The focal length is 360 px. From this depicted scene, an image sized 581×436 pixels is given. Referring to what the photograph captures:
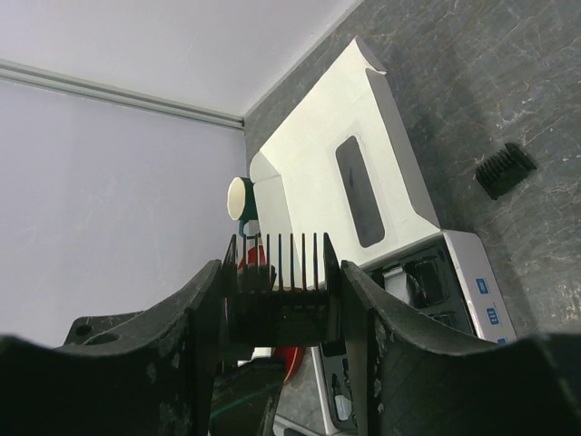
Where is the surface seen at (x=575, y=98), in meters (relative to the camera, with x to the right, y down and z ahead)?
(0.266, -0.112, 0.326)

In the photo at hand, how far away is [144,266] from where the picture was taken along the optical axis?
0.803m

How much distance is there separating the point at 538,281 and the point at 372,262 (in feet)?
0.576

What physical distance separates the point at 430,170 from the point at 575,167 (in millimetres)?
154

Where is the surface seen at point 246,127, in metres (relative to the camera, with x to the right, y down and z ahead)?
(-0.112, -0.242, 0.943)

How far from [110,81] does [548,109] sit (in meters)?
0.844

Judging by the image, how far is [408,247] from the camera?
407 millimetres

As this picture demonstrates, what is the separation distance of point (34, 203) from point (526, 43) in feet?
2.817

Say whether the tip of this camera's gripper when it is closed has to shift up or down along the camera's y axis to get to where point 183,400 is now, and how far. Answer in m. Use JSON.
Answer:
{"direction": "down", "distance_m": 0.019}

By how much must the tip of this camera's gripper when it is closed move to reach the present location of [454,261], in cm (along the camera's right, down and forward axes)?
(16.7, 2.2, 20.3)

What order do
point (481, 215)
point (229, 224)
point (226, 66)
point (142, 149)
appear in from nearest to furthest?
point (481, 215) < point (226, 66) < point (142, 149) < point (229, 224)

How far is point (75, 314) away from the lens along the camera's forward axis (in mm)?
713

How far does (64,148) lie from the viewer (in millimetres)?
770

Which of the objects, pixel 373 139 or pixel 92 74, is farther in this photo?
pixel 92 74

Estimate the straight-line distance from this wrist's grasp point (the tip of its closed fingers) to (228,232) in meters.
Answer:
0.795

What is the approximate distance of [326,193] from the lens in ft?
1.732

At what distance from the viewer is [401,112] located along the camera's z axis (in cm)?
49.9

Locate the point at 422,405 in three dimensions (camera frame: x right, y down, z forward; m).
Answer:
(0.022, 0.031, 0.059)

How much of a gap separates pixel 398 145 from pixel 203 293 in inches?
12.50

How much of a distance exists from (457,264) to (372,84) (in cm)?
21.4

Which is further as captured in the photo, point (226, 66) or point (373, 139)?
point (226, 66)

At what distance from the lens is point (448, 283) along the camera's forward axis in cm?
36.5

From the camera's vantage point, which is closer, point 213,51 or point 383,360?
point 383,360

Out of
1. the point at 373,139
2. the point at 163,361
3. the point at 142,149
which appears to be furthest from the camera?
the point at 142,149

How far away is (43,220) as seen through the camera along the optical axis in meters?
0.721

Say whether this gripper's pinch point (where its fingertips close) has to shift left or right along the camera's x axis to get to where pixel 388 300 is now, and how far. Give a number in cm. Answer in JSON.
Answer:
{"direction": "right", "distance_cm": 3.0}

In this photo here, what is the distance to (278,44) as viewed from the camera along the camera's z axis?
0.720 meters
